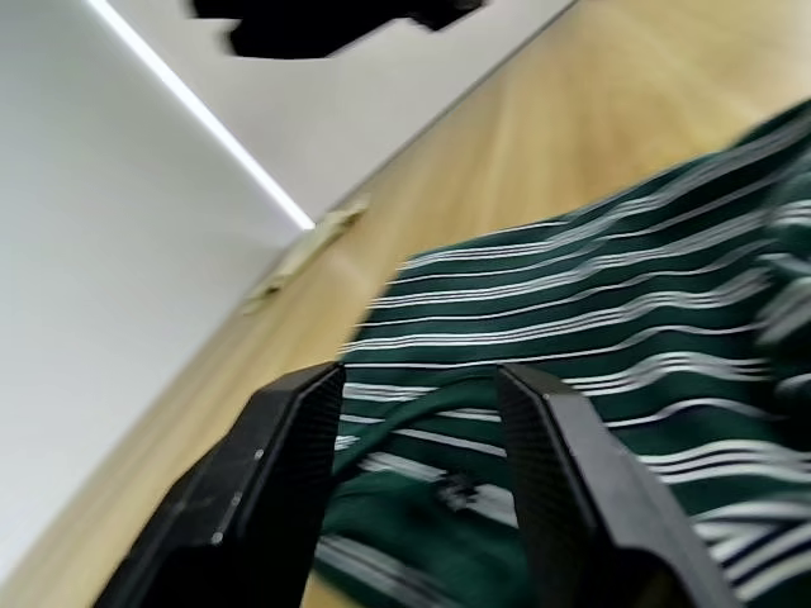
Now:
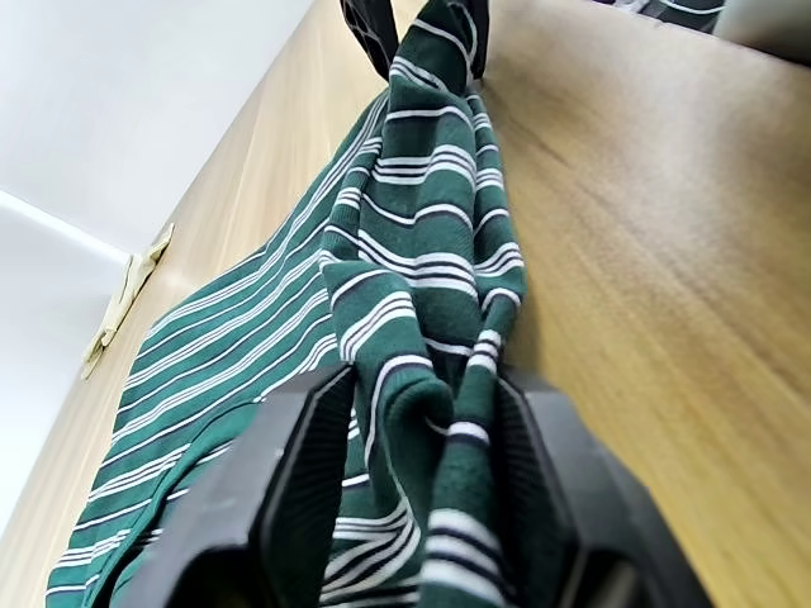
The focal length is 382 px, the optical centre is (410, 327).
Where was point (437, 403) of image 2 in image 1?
moved
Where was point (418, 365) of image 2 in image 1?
out of view
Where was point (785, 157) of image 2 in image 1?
out of view
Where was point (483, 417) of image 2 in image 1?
moved
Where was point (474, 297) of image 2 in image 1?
out of view
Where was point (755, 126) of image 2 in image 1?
out of view
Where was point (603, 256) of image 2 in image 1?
out of view
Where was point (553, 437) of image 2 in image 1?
on the gripper
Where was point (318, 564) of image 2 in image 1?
on the gripper
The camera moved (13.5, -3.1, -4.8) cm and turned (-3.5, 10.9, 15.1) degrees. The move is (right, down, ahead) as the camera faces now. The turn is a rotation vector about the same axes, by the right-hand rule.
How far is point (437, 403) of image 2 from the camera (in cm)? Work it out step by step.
Same point in image 1: it moved, so can't triangulate
Depth: about 8.5 cm
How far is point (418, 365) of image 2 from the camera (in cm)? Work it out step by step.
Same point in image 1: out of view, so can't triangulate
Depth: about 8.9 cm
